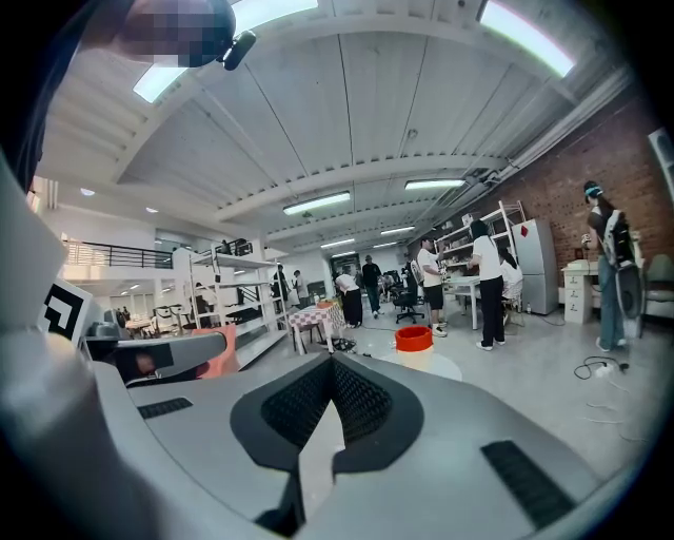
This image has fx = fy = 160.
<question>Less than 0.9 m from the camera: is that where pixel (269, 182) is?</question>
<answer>No.</answer>
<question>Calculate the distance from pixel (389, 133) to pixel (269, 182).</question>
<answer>About 1.88 m.</answer>
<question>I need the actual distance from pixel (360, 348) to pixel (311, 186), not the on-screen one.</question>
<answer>About 2.69 m.</answer>
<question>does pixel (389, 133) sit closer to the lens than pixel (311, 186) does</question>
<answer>Yes.</answer>
